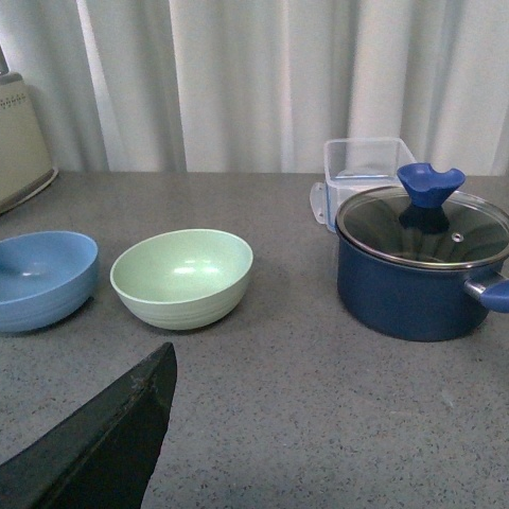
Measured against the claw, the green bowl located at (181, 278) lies left.
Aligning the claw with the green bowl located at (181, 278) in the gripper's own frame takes 14.6cm left and 17.9cm down.
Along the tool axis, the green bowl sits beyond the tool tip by 31.3cm.
